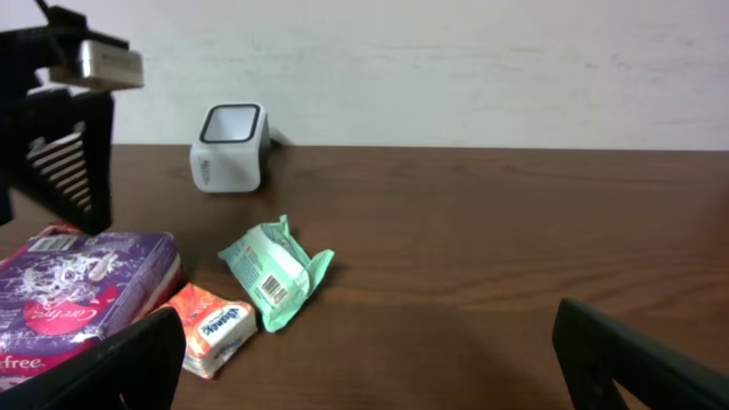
> Is the gripper's left side, from the camera's view, the side facing the orange-red packet seen at [219, 320]?
yes
> Suppose a grasp at the current spot misses the orange-red packet seen at [219, 320]. Seen from the camera, which side of the orange-red packet seen at [219, 320] did the empty grasp land on, right or left?
right
